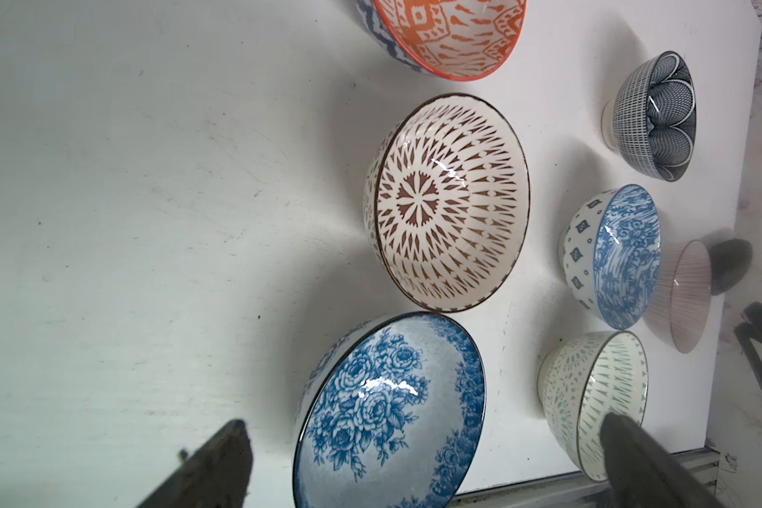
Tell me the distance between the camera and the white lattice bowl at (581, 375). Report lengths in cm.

31.8 cm, roughly.

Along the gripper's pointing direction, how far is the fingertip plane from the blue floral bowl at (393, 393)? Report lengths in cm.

12.0 cm more.

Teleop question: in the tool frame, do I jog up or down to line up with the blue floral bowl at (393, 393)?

Move down.

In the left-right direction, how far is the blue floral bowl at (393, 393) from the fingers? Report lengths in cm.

My estimate is 2.5 cm to the left.

